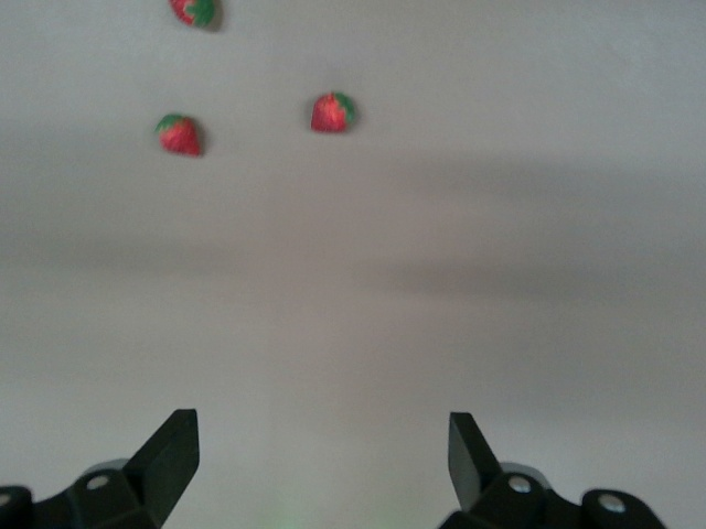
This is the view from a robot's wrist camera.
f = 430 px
Input: How much distance separates the camera from the spot at <395, 341>?
Output: 46.2 cm
Input: Could you tell me how far apart the spot at <76, 500> and the spot at <473, 440> really are?
Output: 10.4 cm
Input: Judge whether the spot at <76, 500> lies more than 4.1 cm away from the camera.
Output: Yep
Input: In terms of distance from the camera, does the spot at <536, 312> exceed the spot at <473, 440>?
Output: Yep
Input: Is the spot at <86, 315> in excess of 30 cm from the lens?
Output: Yep
Input: What distance separates the spot at <644, 346> from the camera?
Output: 46.4 cm
Input: Tell me the distance between the spot at <644, 346> and the spot at <641, 311>.
Output: 4.7 cm
Input: Compute the depth of the spot at <641, 311> in camera coordinates.
Output: 44.7 cm
